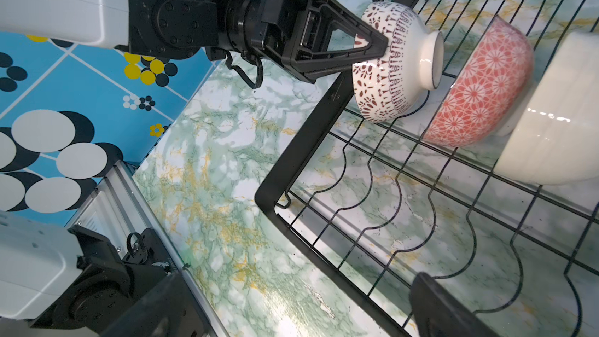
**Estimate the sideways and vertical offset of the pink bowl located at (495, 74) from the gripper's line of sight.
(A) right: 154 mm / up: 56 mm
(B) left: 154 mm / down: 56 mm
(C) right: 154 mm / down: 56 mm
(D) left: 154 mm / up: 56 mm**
A

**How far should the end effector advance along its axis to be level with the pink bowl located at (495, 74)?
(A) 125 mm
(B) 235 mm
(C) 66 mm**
A

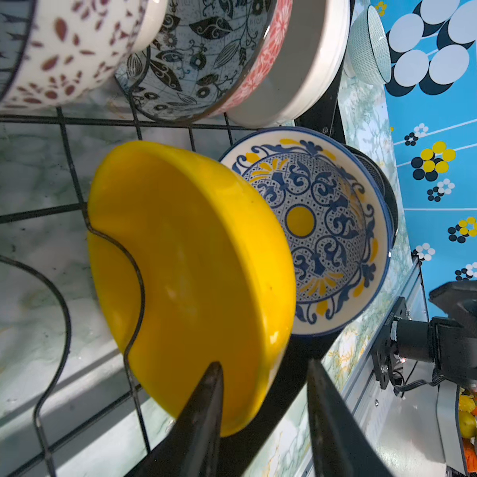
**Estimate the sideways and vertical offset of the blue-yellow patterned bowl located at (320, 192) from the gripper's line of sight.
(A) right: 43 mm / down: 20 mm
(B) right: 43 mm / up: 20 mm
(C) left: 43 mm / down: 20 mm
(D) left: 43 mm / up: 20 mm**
B

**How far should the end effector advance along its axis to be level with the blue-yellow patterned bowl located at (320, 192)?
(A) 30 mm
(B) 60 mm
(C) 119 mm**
C

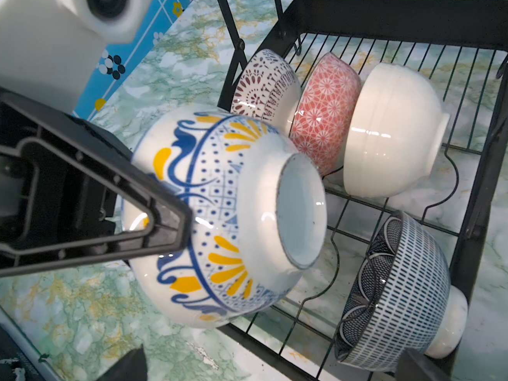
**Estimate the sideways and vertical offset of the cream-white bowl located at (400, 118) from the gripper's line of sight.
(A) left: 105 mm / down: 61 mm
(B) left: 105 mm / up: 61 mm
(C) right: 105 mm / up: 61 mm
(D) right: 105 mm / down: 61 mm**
C

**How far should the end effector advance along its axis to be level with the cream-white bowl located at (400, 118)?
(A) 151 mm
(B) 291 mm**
A

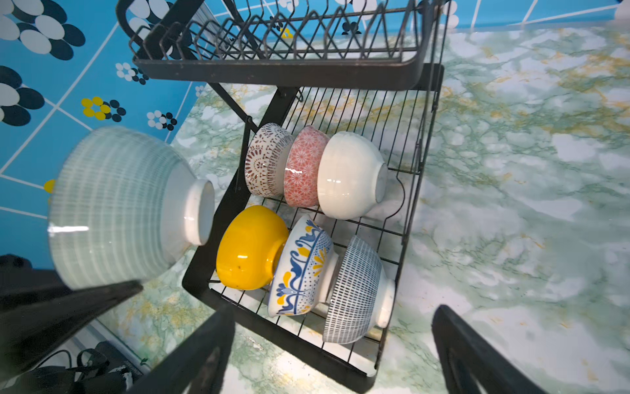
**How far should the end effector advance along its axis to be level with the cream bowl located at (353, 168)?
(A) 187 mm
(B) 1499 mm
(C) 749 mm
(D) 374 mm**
A

